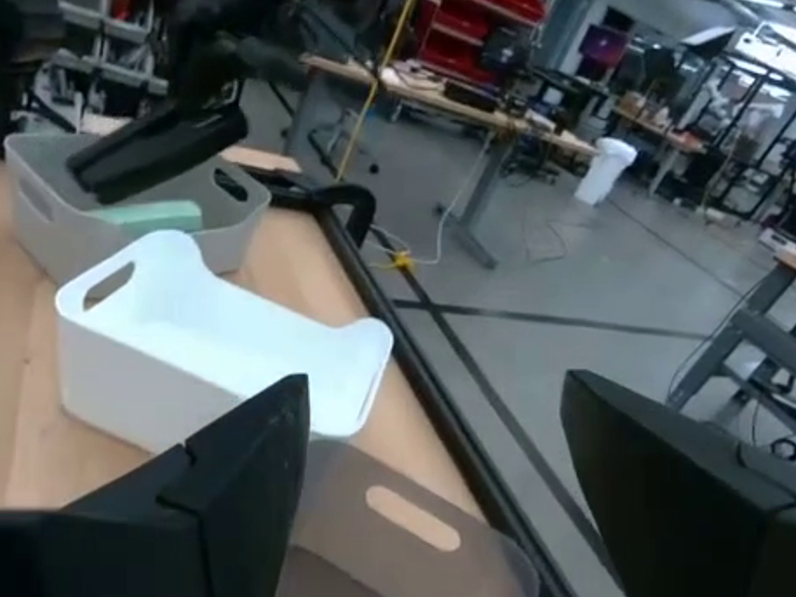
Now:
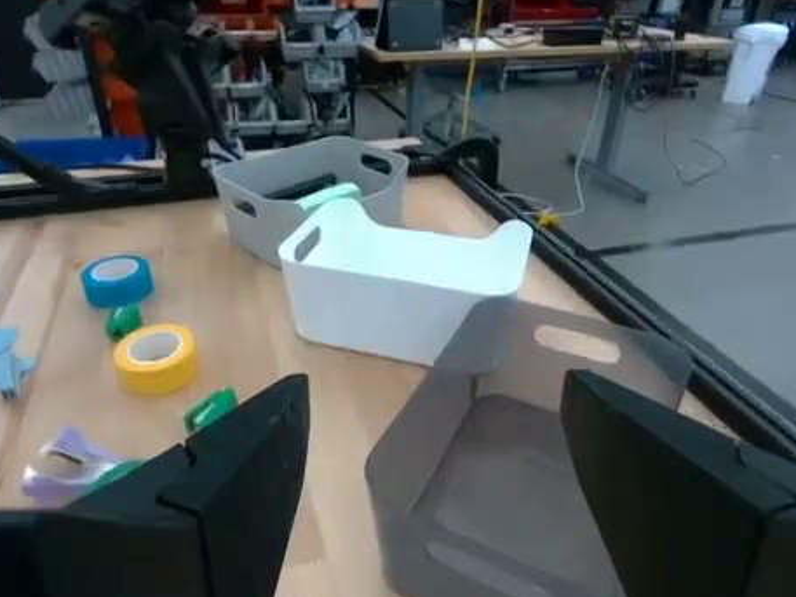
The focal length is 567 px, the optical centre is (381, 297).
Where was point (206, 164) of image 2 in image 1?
[18, 117]
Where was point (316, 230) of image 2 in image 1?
[128, 266]
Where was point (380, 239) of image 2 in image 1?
[210, 295]
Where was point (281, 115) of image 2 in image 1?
[157, 72]
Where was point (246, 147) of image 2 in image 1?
[106, 92]
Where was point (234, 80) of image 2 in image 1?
[111, 14]
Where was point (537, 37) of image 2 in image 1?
[438, 86]
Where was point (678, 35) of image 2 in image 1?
[557, 130]
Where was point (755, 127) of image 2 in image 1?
[593, 227]
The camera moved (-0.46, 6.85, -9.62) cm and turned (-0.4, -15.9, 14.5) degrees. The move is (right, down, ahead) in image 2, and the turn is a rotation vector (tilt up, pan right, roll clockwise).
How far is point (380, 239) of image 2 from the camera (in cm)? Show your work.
In image 1: (210, 295)
Lens distortion: small
Without the rotation = (210, 295) rotated by (0.4, 15.9, -14.5) degrees = (375, 313)
Disparity in y = 313 - 239 = 74 px
Pixels from centre = 313 - 297 = 16 px
Depth = (focal length · move down - pixels from centre · move ahead) / disparity = (567 · 6.85 - 16 · (-9.62)) / 74 = (3883.95 - (-153.92)) / 74 = 4037.87 / 74 = 54.6 cm
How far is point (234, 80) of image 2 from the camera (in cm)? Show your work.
In image 1: (111, 14)
Lens distortion: small
Without the rotation = (111, 14) rotated by (0.4, 15.9, -14.5) degrees = (229, 88)
Disparity in y = 88 - 80 = 8 px, too small to triangulate
Depth by eye ≈ 228.0 cm
